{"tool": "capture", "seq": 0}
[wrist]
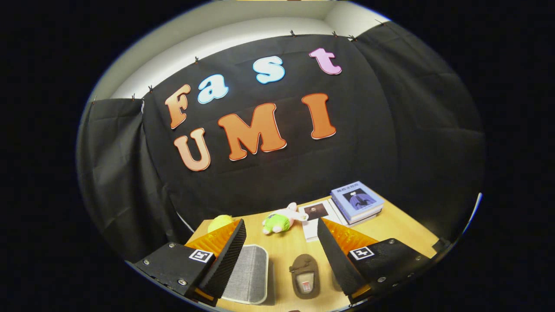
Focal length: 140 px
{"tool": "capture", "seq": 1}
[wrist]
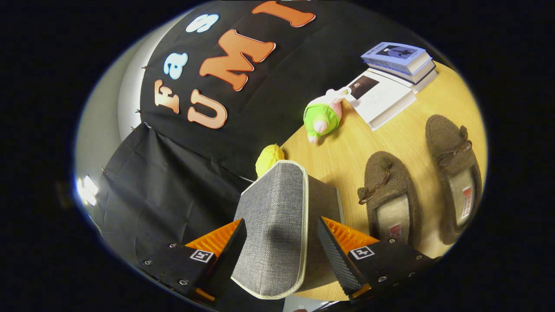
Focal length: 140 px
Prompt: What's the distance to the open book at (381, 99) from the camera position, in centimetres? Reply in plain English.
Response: Seen from the camera, the open book at (381, 99) lies at a depth of 25.1 centimeters.

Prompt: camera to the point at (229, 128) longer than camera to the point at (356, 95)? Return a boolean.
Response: True

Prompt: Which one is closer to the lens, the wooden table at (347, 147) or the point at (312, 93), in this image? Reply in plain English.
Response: When the wooden table at (347, 147) and the point at (312, 93) are compared by distance to the camera, the closer is the wooden table at (347, 147).

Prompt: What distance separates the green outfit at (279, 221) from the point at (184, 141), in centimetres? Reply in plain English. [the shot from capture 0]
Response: distance from the green outfit at (279, 221) to the point at (184, 141) is roughly 85.4 centimeters

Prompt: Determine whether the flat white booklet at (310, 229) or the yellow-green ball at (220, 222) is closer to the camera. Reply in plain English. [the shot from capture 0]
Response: Of the flat white booklet at (310, 229) and the yellow-green ball at (220, 222), the shallower in depth is the flat white booklet.

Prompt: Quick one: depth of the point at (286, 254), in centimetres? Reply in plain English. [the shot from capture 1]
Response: The distance from the camera to the point at (286, 254) is 12.6 centimeters.

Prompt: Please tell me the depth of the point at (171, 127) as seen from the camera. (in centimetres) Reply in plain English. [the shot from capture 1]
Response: From the lens, the point at (171, 127) is about 87.6 centimeters away.

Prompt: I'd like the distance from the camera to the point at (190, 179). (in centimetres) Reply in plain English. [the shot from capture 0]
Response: Looking through the camera, the point at (190, 179) is about 87.4 centimeters away.

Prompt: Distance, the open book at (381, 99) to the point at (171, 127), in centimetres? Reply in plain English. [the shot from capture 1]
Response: As the crow flies, the open book at (381, 99) to the point at (171, 127) is 131.9 centimeters.

